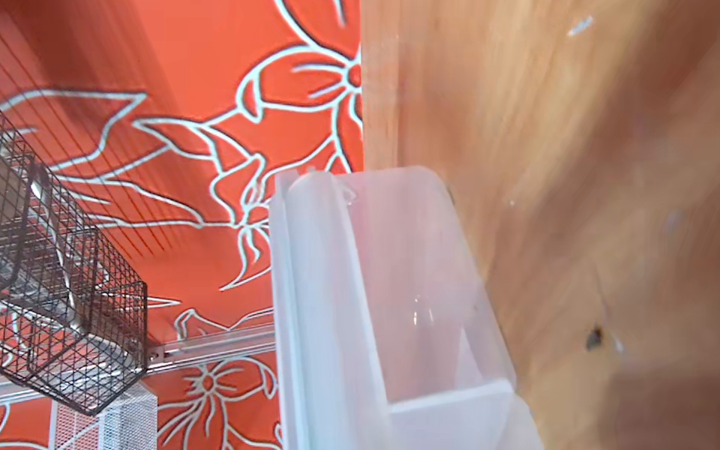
| distance from camera to pixel (297, 73) | 468mm |
| pixel (207, 407) depth (from camera) | 844mm |
| depth margin pixel (325, 41) over pixel (677, 278) | 374mm |
| greater camera distance (pixel (163, 43), pixel (190, 220)) | pixel (190, 220) |
| pixel (544, 400) z distance from camera | 128mm |
